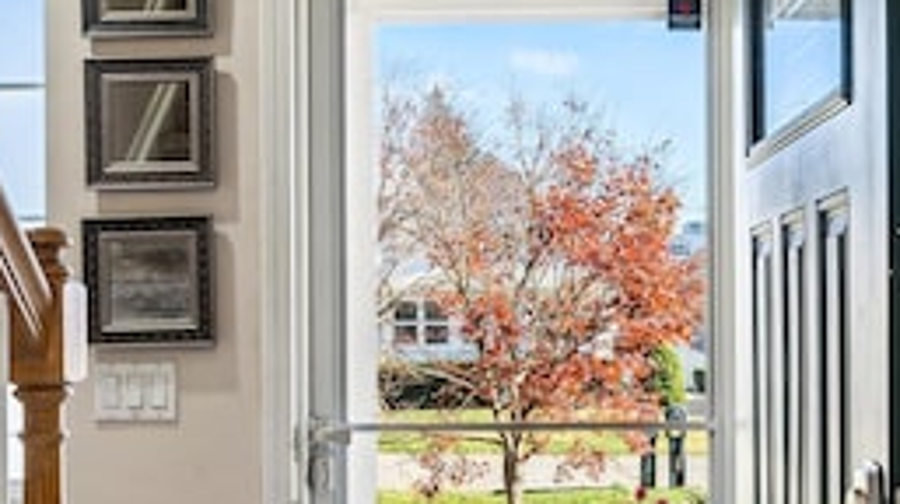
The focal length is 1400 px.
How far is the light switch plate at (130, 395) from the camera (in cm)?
280.5
